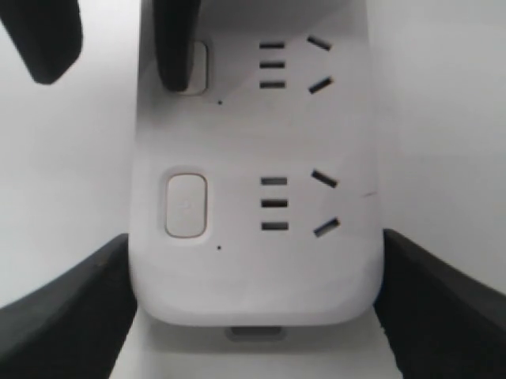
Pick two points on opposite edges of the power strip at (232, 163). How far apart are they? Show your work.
Actual span: about 7.0 cm
Edge pixels: (134, 163), (376, 163)
Span in the image = 376 - 134 = 242 px
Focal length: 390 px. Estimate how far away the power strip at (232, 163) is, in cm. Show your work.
Depth = focal length * actual span / span in the image = 390 * 7.0 / 242 = 11.3 cm
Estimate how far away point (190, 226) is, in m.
0.107
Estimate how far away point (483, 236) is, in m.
0.137
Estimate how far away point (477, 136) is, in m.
0.144
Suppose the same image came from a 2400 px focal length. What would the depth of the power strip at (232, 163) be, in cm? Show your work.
Depth = focal length * actual span / span in the image = 2400 * 7.0 / 242 = 69.4 cm
